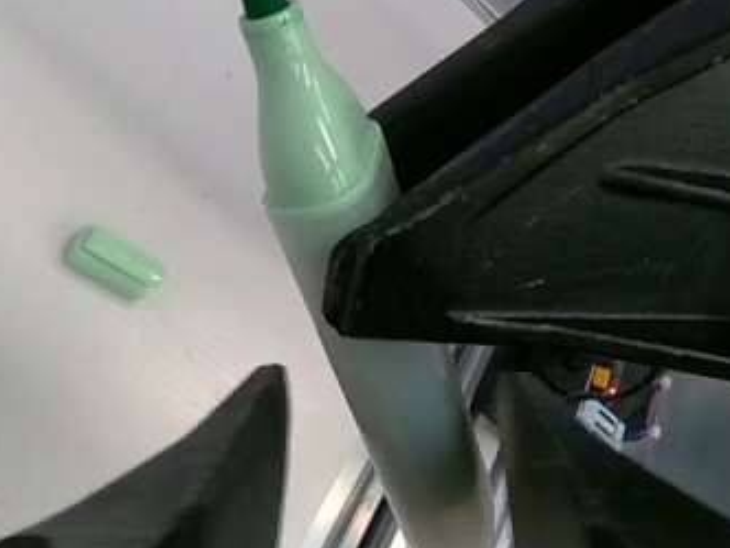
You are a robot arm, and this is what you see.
How far into the scene is the table at (38, 410), counting from the camera? (Unit: inches)
Answer: 15.3
So how far away from us is the spot at (315, 152) in this picture? (Unit: inches)
Answer: 4.0
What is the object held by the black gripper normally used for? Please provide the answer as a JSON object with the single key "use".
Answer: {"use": "writing, drawing or highlighting"}
Depth to the spot at (654, 75), please. (Unit: inches)
Answer: 3.9
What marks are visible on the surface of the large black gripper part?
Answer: Small pale scratches and scuffs
I want to know how far the green cap at (117, 260) is from the camera. (Unit: inches)
Answer: 16.7
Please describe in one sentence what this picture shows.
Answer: A black gripper holds an uncapped light green marker near a white surface on which a small matching green cap lies.
